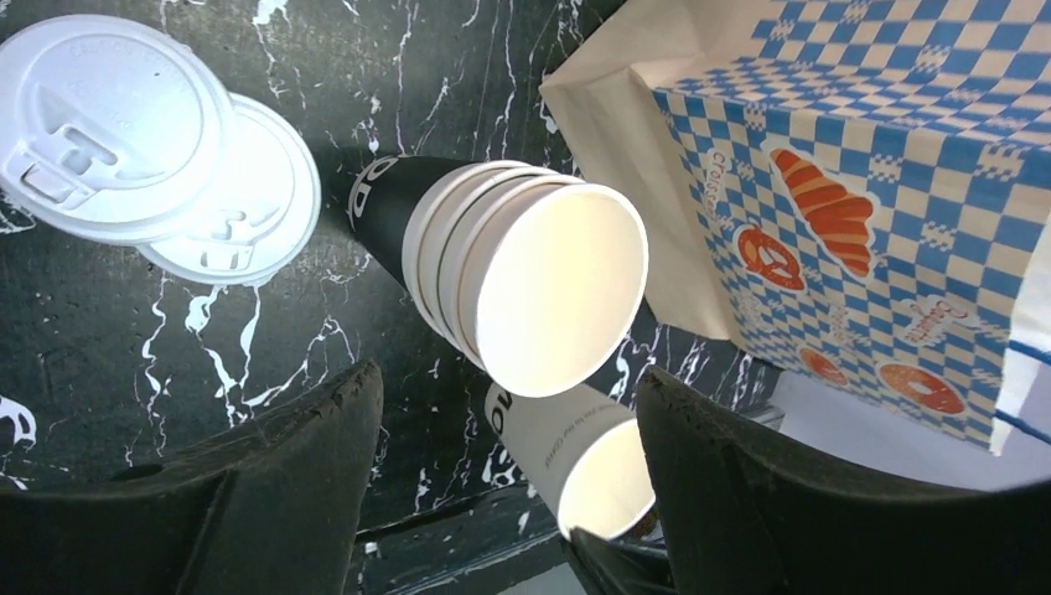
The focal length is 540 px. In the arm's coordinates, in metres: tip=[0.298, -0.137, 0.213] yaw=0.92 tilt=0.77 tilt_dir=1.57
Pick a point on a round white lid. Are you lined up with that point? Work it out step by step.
Round white lid: at (249, 236)
Where the gripper would land if lowered vertically: (311, 228)
Offset right in the picture ≈ -0.028 m
Offset up in the picture ≈ 0.002 m
Picture right, in the arm's axes = (cos(yaw), sin(yaw)) = (cos(0.92), sin(0.92)) = (0.606, 0.796)
Picture up, in the arm's axes = (-sin(yaw), cos(yaw)) = (-0.796, 0.606)
Move = offset right × picture right + offset up × picture up = -0.028 × (0.606, 0.796) + 0.002 × (-0.796, 0.606) = (-0.019, -0.021) m
New position = tip + move = (0.298, -0.137) + (-0.019, -0.021) = (0.279, -0.158) m
Length of the move = √((-0.019)² + (-0.021)²) = 0.028 m
Lined up (within 0.02 m)? 0.028 ≥ 0.02, so no
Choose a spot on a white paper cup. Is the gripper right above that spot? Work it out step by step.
White paper cup: at (570, 439)
Where the gripper would land if lowered vertically: (311, 228)
Offset right in the picture ≈ 0.097 m
Offset up in the picture ≈ -0.119 m
Picture right, in the arm's axes = (cos(yaw), sin(yaw)) = (cos(0.92), sin(0.92)) = (0.606, 0.796)
Picture up, in the arm's axes = (-sin(yaw), cos(yaw)) = (-0.796, 0.606)
Move = offset right × picture right + offset up × picture up = 0.097 × (0.606, 0.796) + (-0.119) × (-0.796, 0.606) = (0.154, 0.005) m
New position = tip + move = (0.298, -0.137) + (0.154, 0.005) = (0.452, -0.132) m
Length of the move = √(0.154² + 0.005²) = 0.154 m
Lined up (within 0.02 m)? 0.154 ≥ 0.02, so no
